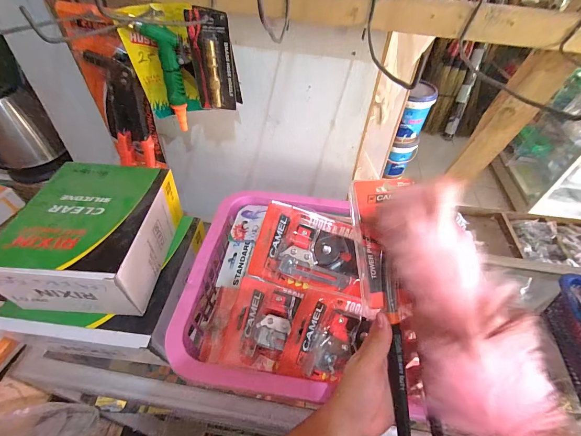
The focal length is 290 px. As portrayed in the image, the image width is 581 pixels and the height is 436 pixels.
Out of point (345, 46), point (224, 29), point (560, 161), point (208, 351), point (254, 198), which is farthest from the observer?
point (560, 161)

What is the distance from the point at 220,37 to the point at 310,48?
0.461ft

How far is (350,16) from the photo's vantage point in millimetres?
388

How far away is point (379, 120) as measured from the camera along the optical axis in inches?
28.15

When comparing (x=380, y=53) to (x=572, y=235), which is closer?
(x=380, y=53)

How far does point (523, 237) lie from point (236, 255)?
1195 millimetres

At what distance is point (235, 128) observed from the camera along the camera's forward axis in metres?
0.587

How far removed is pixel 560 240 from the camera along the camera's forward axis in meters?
1.104

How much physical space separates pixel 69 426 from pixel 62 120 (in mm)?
646

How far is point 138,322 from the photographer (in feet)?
1.265

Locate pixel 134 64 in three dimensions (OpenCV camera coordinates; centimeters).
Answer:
(-24.9, -24.4, 46.9)

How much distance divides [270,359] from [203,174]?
0.452 meters

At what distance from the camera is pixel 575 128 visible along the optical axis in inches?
77.93

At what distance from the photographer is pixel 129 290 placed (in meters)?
0.346

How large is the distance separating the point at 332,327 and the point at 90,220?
12.65 inches

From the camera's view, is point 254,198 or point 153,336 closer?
point 153,336

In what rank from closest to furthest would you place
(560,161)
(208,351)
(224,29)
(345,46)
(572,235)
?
1. (208,351)
2. (224,29)
3. (345,46)
4. (572,235)
5. (560,161)

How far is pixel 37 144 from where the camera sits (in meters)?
0.748

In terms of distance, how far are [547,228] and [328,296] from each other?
1255mm

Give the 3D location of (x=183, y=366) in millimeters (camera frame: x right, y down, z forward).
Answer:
(-125, 173, 343)

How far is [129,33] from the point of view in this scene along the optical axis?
17.25 inches

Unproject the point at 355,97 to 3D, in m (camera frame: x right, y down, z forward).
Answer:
(0.112, -0.207, 0.504)

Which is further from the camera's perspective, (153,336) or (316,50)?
(316,50)
